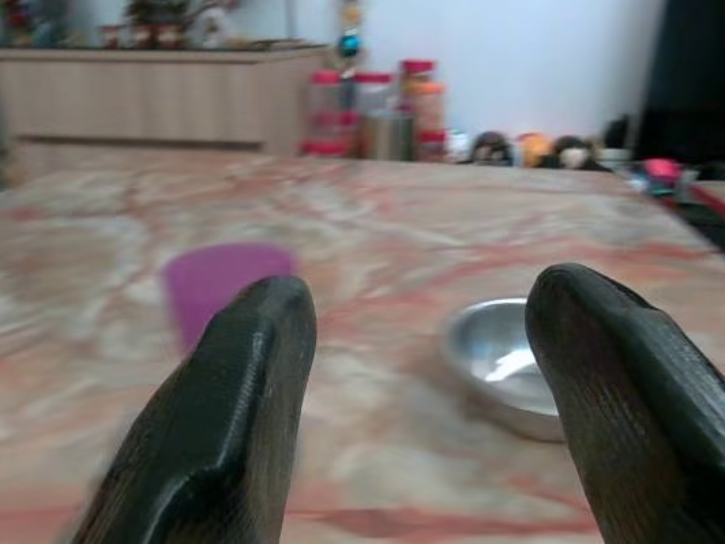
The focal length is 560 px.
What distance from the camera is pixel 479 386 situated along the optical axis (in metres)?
0.303

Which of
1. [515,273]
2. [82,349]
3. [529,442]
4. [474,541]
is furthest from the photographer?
[515,273]

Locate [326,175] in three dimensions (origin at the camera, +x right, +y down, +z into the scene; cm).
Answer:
(-5.6, -15.0, 85.2)

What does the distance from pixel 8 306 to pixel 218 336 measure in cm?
46.6

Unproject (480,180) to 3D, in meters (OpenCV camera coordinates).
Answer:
(0.183, -0.142, 0.848)

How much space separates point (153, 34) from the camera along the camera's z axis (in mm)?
1075

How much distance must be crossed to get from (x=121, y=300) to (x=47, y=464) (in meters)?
0.185

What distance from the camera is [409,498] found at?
10.67 inches

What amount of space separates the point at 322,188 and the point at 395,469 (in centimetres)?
55.2

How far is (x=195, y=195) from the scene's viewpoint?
0.764m

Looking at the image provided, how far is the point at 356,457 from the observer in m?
0.296

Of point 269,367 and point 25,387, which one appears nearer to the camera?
point 269,367

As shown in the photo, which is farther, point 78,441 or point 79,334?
point 79,334

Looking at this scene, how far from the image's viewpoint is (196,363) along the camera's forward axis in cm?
6.9

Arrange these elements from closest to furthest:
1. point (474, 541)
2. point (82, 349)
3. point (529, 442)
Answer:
point (474, 541), point (529, 442), point (82, 349)

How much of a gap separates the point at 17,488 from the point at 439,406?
0.225m

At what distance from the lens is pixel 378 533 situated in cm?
25.3

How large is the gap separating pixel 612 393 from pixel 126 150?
121.2 cm

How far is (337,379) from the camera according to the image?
0.358 meters

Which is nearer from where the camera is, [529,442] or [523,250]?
[529,442]

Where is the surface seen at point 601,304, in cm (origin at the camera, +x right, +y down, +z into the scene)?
(3.5, 0.5, 8.0)

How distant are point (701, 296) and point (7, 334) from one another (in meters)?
0.558

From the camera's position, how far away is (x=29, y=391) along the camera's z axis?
353 millimetres
